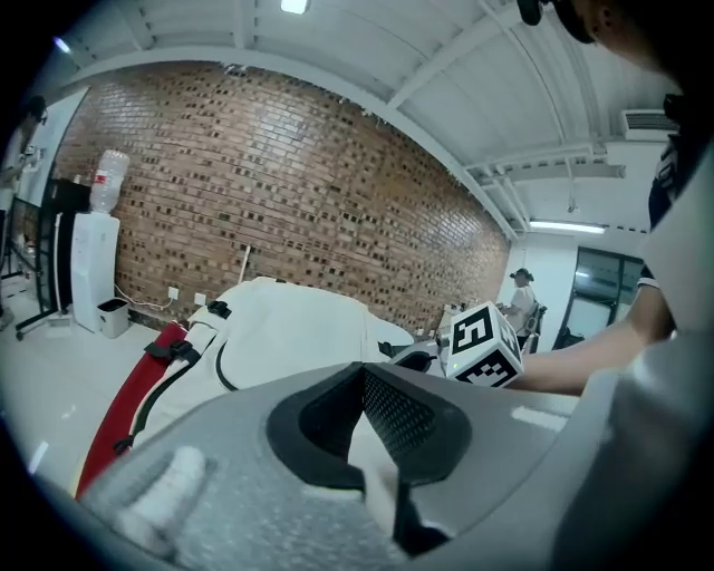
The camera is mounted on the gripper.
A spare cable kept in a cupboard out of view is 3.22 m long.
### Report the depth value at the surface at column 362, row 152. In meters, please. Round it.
About 1.3 meters

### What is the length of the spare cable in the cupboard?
The spare cable is 3.22 m long.

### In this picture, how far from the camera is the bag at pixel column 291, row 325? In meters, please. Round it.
About 0.3 meters

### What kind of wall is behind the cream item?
A brown brick wall

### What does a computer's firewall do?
Filters network traffic

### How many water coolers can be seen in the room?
Just one

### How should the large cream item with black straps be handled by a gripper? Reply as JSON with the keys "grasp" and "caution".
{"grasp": "pinch a strap or a fold of the fabric", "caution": "lift slowly, as soft material can sag or shift"}

